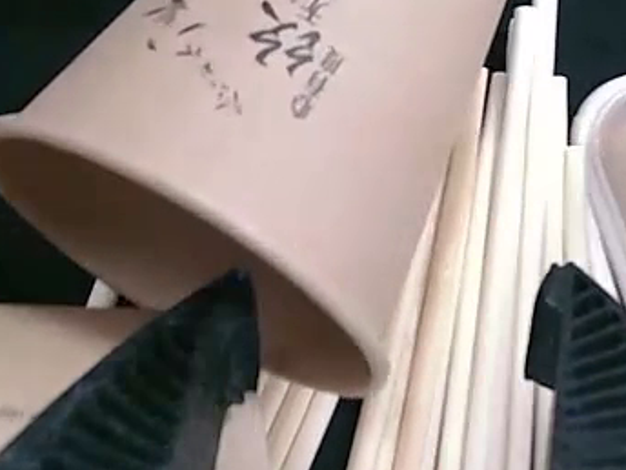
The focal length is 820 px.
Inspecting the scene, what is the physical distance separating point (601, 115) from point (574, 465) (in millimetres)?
128

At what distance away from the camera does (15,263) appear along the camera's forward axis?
0.570 feet

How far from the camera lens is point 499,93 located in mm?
199

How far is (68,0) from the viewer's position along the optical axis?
18.0 cm

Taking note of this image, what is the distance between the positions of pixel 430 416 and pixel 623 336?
80 millimetres

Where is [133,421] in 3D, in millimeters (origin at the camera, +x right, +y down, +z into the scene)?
(-22, 22, 101)

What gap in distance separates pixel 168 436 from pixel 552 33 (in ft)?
0.480

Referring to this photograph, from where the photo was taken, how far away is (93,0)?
181 millimetres

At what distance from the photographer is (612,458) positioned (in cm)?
9.4

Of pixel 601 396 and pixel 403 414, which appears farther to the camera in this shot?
pixel 403 414

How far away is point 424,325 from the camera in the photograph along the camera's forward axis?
189mm

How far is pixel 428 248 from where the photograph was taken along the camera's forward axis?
194 millimetres

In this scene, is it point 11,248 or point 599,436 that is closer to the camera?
point 599,436

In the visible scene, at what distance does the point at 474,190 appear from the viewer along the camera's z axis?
0.194 metres

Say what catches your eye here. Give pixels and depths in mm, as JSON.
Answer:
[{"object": "chopsticks", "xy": [475, 363], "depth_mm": 191}]

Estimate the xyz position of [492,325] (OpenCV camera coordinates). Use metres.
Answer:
(0.041, 0.021, 0.192)
